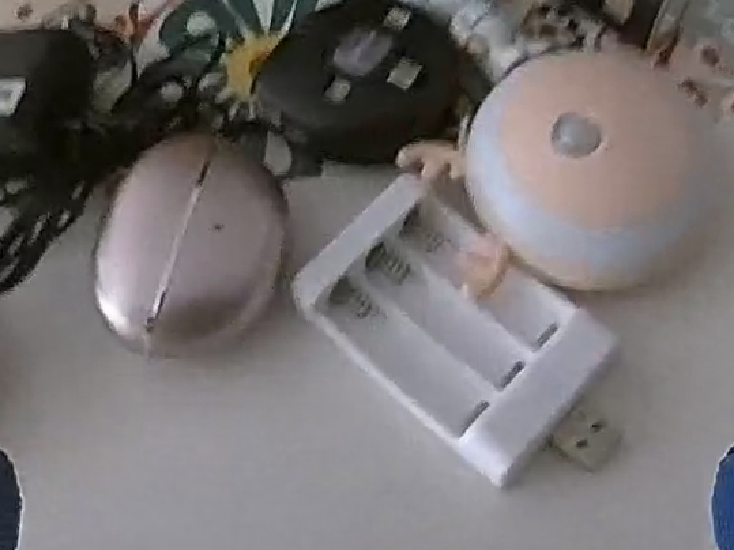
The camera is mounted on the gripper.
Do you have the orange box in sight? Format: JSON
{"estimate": false}
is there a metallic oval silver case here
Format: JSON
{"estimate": true}
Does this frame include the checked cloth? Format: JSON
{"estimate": false}
